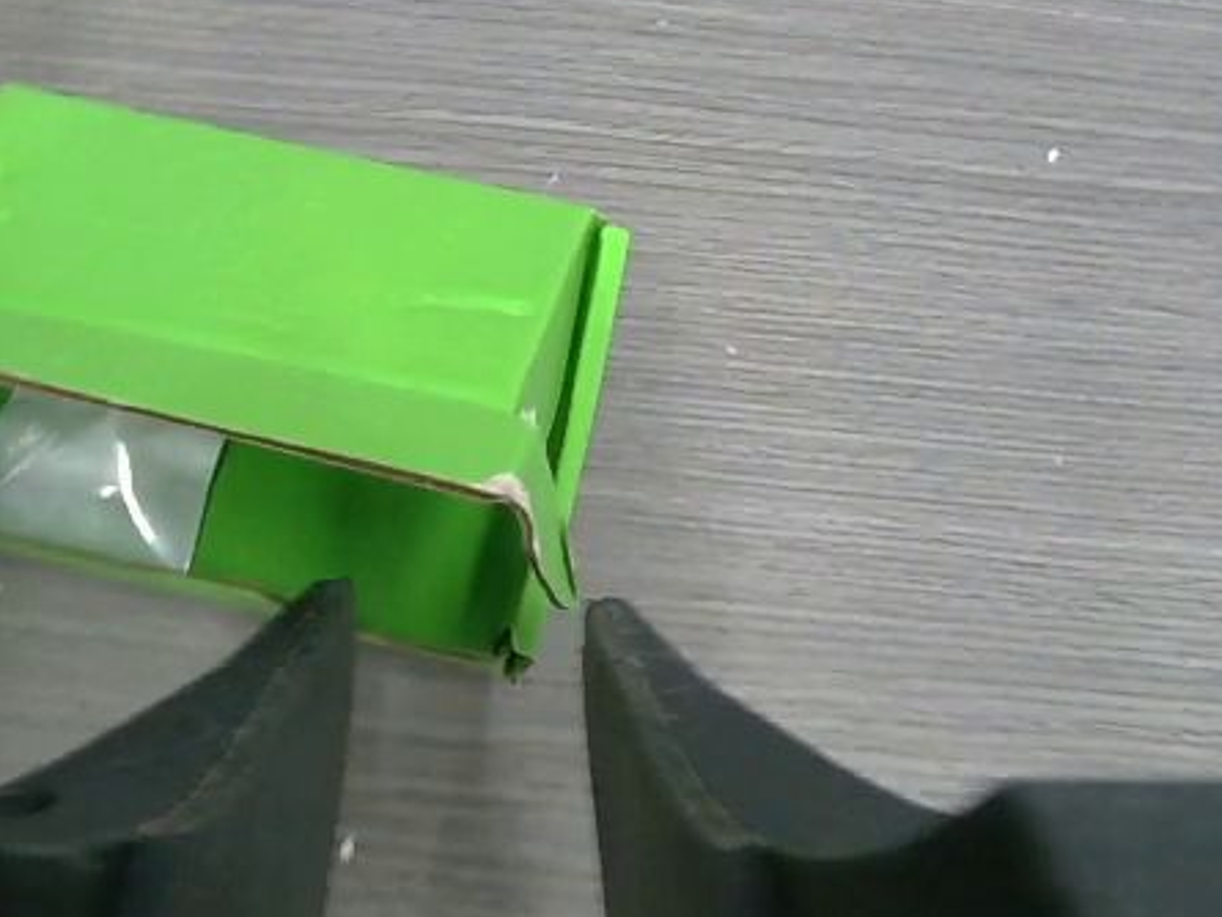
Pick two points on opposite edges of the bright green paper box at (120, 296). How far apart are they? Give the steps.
Real size ≈ 8.3 cm
Opposite edges: (55, 555), (165, 118)
Size in the image = √((165 − 55)² + (555 − 118)²) = 451 px
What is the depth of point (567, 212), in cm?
18.5
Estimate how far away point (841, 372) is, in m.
0.220
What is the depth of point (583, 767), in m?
0.195
